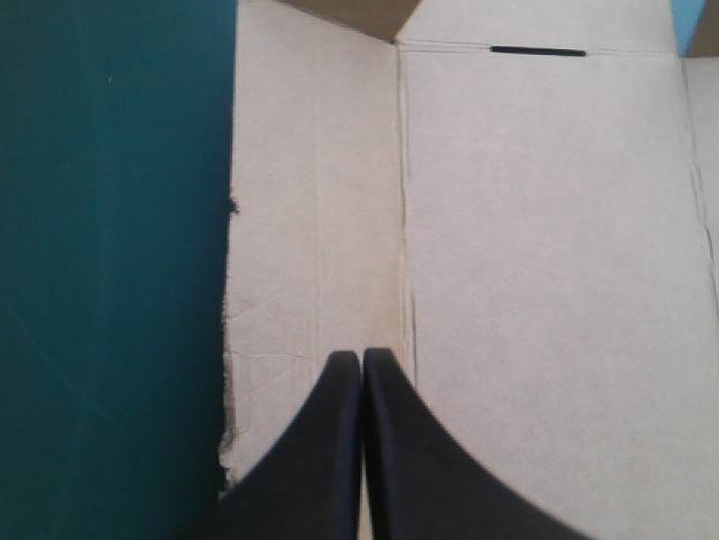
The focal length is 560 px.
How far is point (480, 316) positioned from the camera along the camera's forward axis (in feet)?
0.997

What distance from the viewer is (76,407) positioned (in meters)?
0.283

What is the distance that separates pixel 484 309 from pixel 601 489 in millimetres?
104

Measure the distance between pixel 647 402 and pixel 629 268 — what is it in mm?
71

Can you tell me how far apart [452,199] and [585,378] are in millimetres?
117

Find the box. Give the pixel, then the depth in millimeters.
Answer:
(543, 284), 310 millimeters

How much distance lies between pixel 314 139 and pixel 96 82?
129 millimetres

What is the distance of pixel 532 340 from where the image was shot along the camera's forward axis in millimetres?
304

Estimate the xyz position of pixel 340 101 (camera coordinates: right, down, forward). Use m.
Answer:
(-0.011, -0.097, 0.319)

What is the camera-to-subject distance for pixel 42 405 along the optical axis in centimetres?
28.2

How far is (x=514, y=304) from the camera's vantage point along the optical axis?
30.7 cm

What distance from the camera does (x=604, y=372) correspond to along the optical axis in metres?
0.303

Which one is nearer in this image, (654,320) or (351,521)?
(351,521)

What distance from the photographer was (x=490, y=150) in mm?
323

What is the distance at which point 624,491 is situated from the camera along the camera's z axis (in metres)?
0.293

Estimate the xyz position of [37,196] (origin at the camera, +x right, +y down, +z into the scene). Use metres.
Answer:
(-0.173, -0.040, 0.303)
